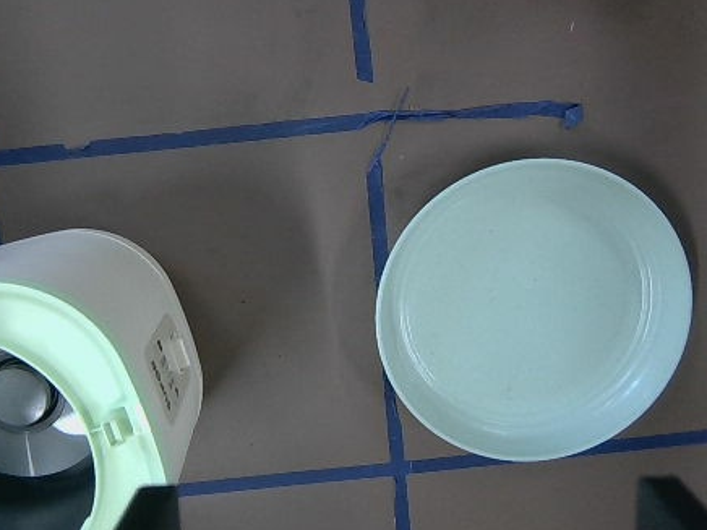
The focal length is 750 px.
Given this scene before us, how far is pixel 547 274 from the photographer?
1.586ft

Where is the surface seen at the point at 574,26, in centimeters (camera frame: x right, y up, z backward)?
(13.5, 14.6, -45.0)

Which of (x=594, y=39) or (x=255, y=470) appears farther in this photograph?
(x=255, y=470)

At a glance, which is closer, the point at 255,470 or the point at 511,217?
the point at 511,217

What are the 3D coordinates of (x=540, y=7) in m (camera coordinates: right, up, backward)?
(0.114, 0.156, -0.446)

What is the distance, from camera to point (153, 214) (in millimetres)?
474

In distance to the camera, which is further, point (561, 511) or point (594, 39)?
point (561, 511)

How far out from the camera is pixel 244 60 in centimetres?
45.0

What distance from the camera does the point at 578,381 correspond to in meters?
0.502

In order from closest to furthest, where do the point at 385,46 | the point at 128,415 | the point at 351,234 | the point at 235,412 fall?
1. the point at 128,415
2. the point at 385,46
3. the point at 351,234
4. the point at 235,412

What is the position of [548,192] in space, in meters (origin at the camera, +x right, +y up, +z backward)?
(0.121, 0.045, -0.463)

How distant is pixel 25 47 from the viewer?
445 millimetres

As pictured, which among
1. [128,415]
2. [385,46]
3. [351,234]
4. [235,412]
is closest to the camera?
[128,415]

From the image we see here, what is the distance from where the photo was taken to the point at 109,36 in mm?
444

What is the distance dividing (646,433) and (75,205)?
1.348ft

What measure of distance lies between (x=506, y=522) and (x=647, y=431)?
0.383 ft

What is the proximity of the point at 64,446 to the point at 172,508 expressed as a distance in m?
0.342

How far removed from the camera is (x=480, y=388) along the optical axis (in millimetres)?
501

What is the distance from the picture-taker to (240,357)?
1.645ft

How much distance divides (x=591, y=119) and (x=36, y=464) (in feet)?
1.303

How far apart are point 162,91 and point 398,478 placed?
303 millimetres

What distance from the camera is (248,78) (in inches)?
17.85

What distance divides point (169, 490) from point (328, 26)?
1.169 ft
